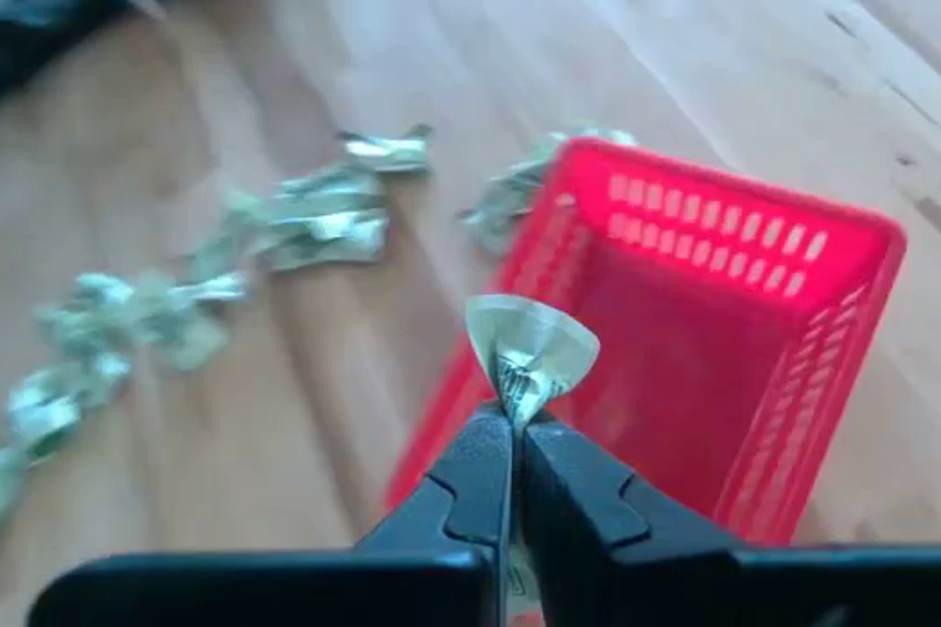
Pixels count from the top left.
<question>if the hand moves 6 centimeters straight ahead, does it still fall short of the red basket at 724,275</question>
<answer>Yes.</answer>
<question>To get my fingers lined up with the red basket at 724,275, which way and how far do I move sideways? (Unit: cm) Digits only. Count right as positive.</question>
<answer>9.1</answer>
